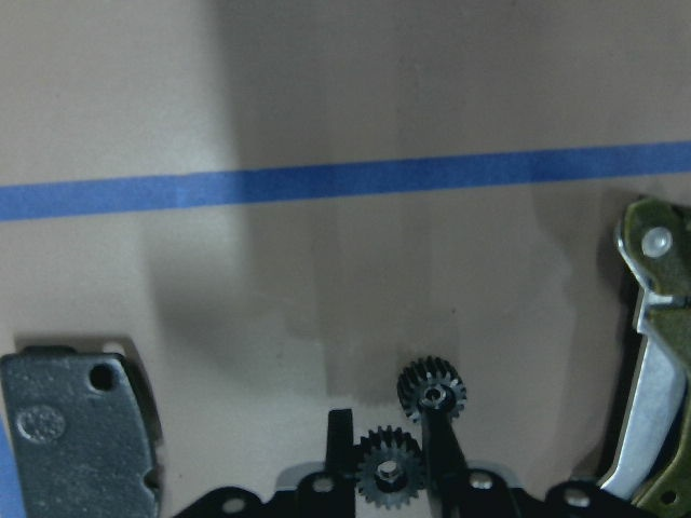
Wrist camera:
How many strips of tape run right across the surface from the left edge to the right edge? Just one.
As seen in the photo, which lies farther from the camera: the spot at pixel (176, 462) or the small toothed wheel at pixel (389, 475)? The spot at pixel (176, 462).
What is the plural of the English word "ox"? Oxen.
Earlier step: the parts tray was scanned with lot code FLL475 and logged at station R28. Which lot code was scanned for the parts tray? The lot code scanned was FLL475.
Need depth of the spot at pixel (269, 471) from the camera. 17.8 cm.
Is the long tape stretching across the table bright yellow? No, it's blue.
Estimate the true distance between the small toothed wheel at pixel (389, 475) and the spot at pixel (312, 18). 12.1 cm.
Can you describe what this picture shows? A black gripper holds a small dark gear near another one on a pale surface crossed by blue tape, with a dark flat part on the left and a green and silver metal tool on the right.
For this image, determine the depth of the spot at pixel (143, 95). 13.7 cm.
